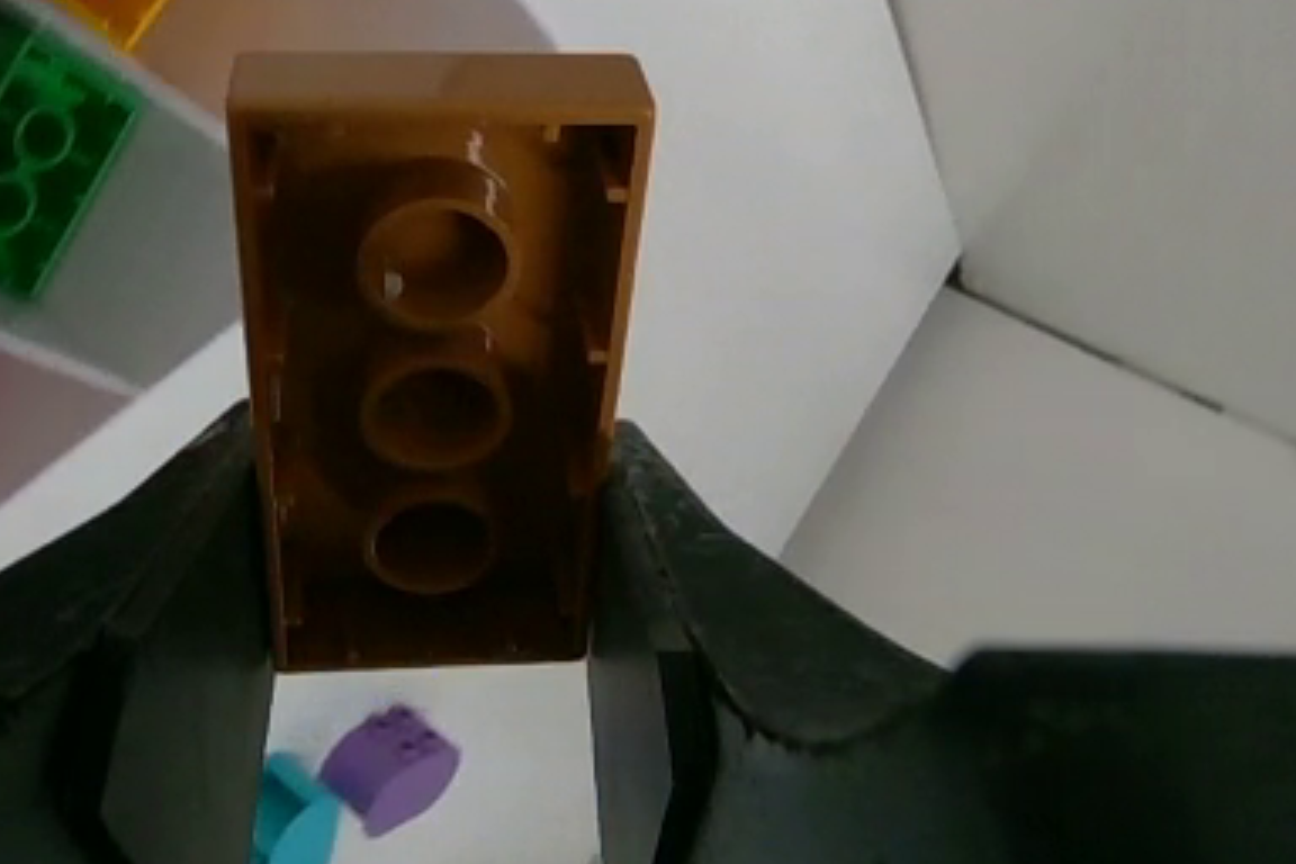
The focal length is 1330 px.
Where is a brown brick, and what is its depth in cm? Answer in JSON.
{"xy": [437, 342], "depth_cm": 11.8}
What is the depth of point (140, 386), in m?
0.261
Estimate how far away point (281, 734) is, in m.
0.549
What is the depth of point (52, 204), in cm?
28.0
